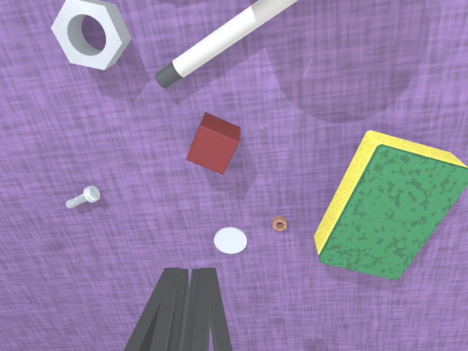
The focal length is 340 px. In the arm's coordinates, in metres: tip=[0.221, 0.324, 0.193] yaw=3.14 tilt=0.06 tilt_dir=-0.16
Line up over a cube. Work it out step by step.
Cube: at (214, 143)
Spot straight below the gripper: (223, 117)
Offset right in the picture ≈ -0.004 m
Offset up in the picture ≈ -0.007 m
Picture right, in the arm's axes = (cos(yaw), sin(yaw)) = (cos(3.14), sin(3.14)) = (-1.000, 0.002)
Picture up, in the arm's axes = (-sin(yaw), cos(yaw)) = (-0.002, -1.000)
Move = offset right · picture right + offset up · picture up = -0.004 · (-1.000, 0.002) + (-0.007) · (-0.002, -1.000) = (0.004, 0.007) m
New position = tip + move = (0.221, 0.324) + (0.004, 0.007) = (0.225, 0.331) m
Distance to move = √(0.004² + 0.007²) = 0.008 m
Already lined up (within 0.02 m)? 0.008 < 0.02, so yes
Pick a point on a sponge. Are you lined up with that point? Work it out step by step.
Sponge: at (388, 205)
Spot straight below the gripper: (223, 117)
Offset right in the picture ≈ 0.103 m
Offset up in the picture ≈ -0.043 m
Picture right, in the arm's axes = (cos(yaw), sin(yaw)) = (cos(3.14), sin(3.14)) = (-1.000, 0.002)
Picture up, in the arm's axes = (-sin(yaw), cos(yaw)) = (-0.002, -1.000)
Move = offset right · picture right + offset up · picture up = 0.103 · (-1.000, 0.002) + (-0.043) · (-0.002, -1.000) = (-0.103, 0.043) m
New position = tip + move = (0.221, 0.324) + (-0.103, 0.043) = (0.118, 0.367) m
Distance to move = √((-0.103)² + 0.043²) = 0.112 m
Lined up (within 0.02 m)? 0.112 ≥ 0.02, so no
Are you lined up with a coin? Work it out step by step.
Coin: at (230, 240)
Spot straight below the gripper: (223, 117)
Offset right in the picture ≈ 0.006 m
Offset up in the picture ≈ -0.098 m
Picture right, in the arm's axes = (cos(yaw), sin(yaw)) = (cos(3.14), sin(3.14)) = (-1.000, 0.002)
Picture up, in the arm's axes = (-sin(yaw), cos(yaw)) = (-0.002, -1.000)
Move = offset right · picture right + offset up · picture up = 0.006 · (-1.000, 0.002) + (-0.098) · (-0.002, -1.000) = (-0.006, 0.098) m
New position = tip + move = (0.221, 0.324) + (-0.006, 0.098) = (0.215, 0.422) m
Distance to move = √((-0.006)² + 0.098²) = 0.098 m
Lined up (within 0.02 m)? 0.098 ≥ 0.02, so no
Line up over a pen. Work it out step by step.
Pen: at (220, 40)
Spot straight below the gripper: (223, 117)
Offset right in the picture ≈ -0.001 m
Offset up in the picture ≈ 0.047 m
Picture right, in the arm's axes = (cos(yaw), sin(yaw)) = (cos(3.14), sin(3.14)) = (-1.000, 0.002)
Picture up, in the arm's axes = (-sin(yaw), cos(yaw)) = (-0.002, -1.000)
Move = offset right · picture right + offset up · picture up = -0.001 · (-1.000, 0.002) + 0.047 · (-0.002, -1.000) = (0.001, -0.047) m
New position = tip + move = (0.221, 0.324) + (0.001, -0.047) = (0.222, 0.277) m
Distance to move = √(0.001² + (-0.047)²) = 0.047 m
Already lined up (within 0.02 m)? 0.047 ≥ 0.02, so no
